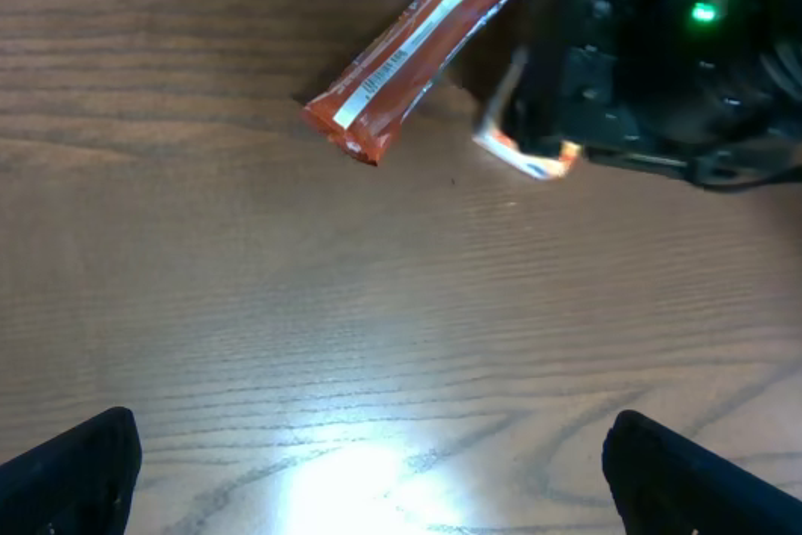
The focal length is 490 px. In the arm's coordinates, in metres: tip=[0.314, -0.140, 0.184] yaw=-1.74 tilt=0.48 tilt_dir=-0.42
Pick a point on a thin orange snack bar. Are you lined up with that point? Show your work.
Thin orange snack bar: pixel (357, 112)
Where the gripper would land: (324, 325)
Error right in the image ≈ 0.015 m
Error up in the image ≈ 0.115 m
Image right, in the arm's axes = (cos(yaw), sin(yaw)) = (cos(-1.74), sin(-1.74)) = (-0.168, -0.986)
Image up, in the arm's axes = (-sin(yaw), cos(yaw)) = (0.986, -0.168)
Move = error right × image right + error up × image up = 0.015 × (-0.168, -0.986) + 0.115 × (0.986, -0.168) = (0.111, -0.034) m
Target = tip + move = (0.314, -0.140) + (0.111, -0.034) = (0.425, -0.174) m
Distance to move = √(0.111² + (-0.034)²) = 0.116 m
Lined up (within 0.02 m)? 0.116 ≥ 0.02, so no
